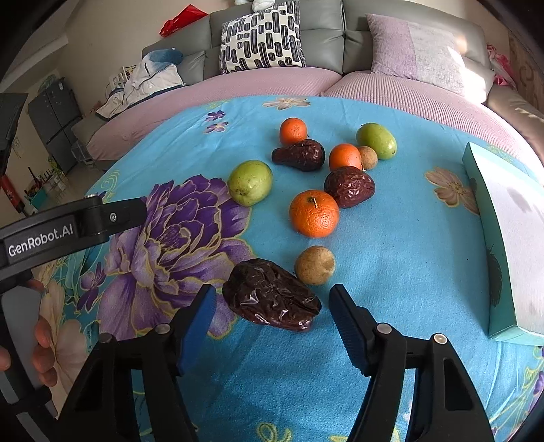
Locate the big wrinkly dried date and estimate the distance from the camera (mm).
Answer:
(272,296), 105 mm

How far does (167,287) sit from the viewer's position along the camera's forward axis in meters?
0.142

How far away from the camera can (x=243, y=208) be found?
18.2 centimetres

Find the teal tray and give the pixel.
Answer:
(496,272)

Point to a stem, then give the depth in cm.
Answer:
(314, 202), 13.8 cm

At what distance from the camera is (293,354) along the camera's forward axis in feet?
0.341

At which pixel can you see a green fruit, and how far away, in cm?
(250,183), 16.5 cm

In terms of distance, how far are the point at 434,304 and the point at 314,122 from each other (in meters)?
0.272

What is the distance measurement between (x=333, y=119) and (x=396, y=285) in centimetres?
25.7

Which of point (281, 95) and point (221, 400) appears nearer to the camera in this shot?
point (221, 400)

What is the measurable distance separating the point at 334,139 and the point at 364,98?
0.842 feet

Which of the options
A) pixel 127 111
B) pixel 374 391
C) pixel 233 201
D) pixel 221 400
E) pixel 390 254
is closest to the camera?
pixel 374 391

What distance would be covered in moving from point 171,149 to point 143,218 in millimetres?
222

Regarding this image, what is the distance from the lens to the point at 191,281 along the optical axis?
14.4 cm

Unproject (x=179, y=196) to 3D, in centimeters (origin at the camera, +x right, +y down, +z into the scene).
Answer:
(-9.8, -4.1, 20.6)

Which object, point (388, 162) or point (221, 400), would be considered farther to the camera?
point (388, 162)

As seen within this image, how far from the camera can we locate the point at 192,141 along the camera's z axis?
291mm

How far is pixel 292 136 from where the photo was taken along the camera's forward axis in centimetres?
21.8

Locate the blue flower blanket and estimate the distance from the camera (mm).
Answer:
[391, 258], 128 mm

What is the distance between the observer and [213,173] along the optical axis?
0.732 ft

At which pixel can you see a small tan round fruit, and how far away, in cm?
(315, 265), 11.8 cm

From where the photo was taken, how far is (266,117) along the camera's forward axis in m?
0.301

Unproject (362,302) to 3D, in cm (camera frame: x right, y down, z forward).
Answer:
(5.7, 4.2, 11.6)
